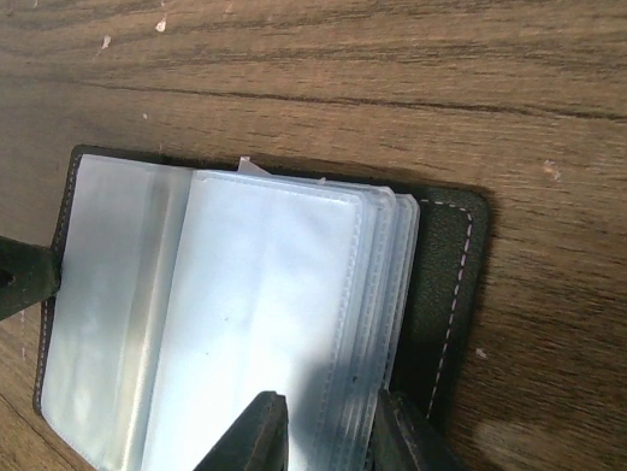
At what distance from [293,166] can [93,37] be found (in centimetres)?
11.8

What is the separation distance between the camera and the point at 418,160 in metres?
0.10

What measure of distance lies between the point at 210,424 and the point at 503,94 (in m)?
0.10

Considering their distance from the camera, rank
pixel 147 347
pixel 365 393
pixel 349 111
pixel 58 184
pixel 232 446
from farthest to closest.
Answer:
pixel 58 184, pixel 147 347, pixel 349 111, pixel 365 393, pixel 232 446

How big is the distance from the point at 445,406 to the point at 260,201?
0.191 feet

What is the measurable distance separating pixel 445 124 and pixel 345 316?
1.77 inches

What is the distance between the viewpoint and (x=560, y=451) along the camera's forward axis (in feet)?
0.26

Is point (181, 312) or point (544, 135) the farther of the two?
point (181, 312)

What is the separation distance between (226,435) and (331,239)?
4.1 cm

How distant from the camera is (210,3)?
0.480 feet

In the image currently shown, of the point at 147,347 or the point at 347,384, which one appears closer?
the point at 347,384

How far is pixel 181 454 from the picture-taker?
11.6 centimetres

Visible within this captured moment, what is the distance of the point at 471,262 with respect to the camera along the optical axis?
89 mm

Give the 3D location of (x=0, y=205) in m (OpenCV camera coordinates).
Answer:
(-0.146, -0.014, 0.221)

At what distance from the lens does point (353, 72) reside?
11.3 cm

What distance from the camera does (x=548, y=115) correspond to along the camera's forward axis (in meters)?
0.09

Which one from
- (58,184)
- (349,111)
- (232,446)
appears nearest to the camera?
(232,446)

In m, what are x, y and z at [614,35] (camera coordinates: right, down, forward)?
(0.053, -0.035, 0.082)

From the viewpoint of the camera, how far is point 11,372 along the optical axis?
0.20 meters

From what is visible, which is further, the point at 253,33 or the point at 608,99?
the point at 253,33

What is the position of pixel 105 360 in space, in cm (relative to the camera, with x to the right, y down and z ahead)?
(-6.4, 3.9, 14.5)

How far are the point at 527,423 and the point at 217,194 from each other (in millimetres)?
83

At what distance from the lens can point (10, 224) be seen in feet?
0.70
